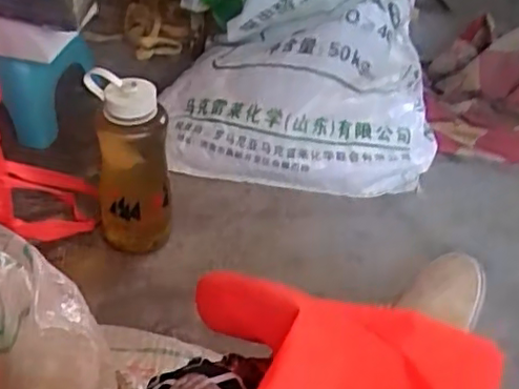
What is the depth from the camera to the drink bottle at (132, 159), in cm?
92.4
